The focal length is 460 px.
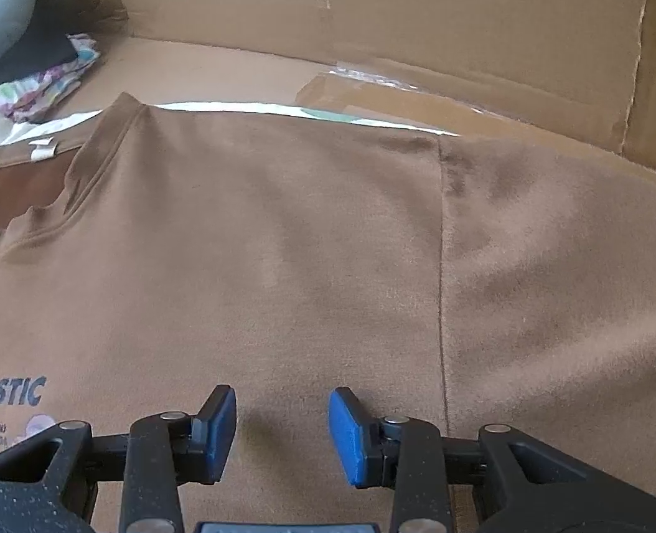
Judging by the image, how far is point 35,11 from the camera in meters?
0.41

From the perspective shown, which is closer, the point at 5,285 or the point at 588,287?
the point at 588,287

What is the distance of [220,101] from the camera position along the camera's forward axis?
33.3 centimetres

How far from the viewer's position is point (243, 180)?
22.8 cm

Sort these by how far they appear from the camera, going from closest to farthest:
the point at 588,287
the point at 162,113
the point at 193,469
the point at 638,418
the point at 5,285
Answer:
the point at 193,469 → the point at 638,418 → the point at 588,287 → the point at 5,285 → the point at 162,113

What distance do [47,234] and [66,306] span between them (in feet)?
0.21

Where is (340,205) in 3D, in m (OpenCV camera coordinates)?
(0.006, -0.027, 0.208)

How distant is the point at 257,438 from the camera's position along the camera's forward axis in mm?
156

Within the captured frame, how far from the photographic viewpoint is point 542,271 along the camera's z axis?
0.17 m

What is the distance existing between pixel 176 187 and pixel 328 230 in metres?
0.09

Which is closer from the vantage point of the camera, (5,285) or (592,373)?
(592,373)

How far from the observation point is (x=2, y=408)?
18.3 centimetres

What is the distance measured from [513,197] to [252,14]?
0.867 ft

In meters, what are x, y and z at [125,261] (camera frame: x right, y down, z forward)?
(-0.100, -0.003, 0.216)

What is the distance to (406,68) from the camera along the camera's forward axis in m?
0.29

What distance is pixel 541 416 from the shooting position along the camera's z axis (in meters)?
0.14

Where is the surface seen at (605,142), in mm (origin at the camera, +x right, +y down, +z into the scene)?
(160, -72, 227)

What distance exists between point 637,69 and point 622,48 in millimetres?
13

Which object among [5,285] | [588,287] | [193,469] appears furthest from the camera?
[5,285]

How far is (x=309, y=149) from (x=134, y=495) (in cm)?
19.4

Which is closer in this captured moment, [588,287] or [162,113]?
[588,287]

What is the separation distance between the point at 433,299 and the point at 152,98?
1.009 feet

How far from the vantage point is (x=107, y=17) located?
0.45 m
